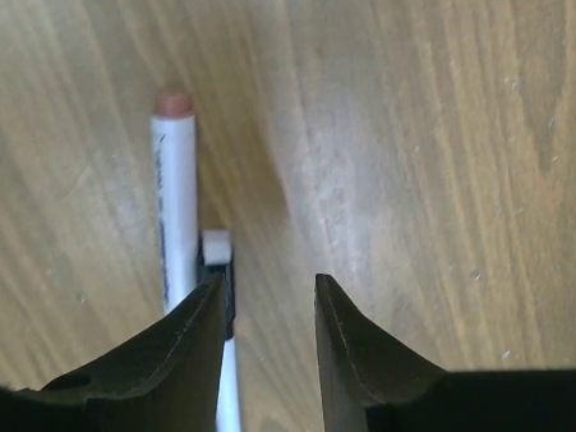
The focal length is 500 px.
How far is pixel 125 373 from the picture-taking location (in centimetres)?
7.9

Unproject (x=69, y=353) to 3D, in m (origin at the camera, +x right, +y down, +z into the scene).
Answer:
(-0.082, 0.052, 0.187)

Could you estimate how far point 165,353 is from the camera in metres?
0.09

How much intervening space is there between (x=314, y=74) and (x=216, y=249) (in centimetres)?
6.6

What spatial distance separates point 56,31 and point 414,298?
15.5cm

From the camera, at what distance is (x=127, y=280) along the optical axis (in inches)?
7.06

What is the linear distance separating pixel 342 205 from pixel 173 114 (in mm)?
66

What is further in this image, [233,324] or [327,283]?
[233,324]

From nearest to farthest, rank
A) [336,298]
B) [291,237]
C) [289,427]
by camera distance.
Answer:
1. [336,298]
2. [291,237]
3. [289,427]

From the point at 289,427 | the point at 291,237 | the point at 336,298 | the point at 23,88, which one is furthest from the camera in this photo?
the point at 289,427

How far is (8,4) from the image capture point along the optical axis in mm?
143

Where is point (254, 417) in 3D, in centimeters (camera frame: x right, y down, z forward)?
(-1.4, 8.5, 21.0)

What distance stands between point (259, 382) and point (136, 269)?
70 mm

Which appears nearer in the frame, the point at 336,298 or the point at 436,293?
the point at 336,298

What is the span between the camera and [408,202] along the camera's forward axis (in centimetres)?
18.3

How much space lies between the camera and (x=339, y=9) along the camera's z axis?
0.15 m

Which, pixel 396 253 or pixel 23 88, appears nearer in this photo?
pixel 23 88

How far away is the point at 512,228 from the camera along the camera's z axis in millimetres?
192

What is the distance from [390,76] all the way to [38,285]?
14.1 centimetres

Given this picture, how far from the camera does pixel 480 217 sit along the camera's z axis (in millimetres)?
189

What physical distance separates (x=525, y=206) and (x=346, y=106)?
3.19 inches

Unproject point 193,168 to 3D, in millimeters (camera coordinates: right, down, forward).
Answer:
(-31, -15, 162)

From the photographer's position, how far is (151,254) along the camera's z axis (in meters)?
0.18
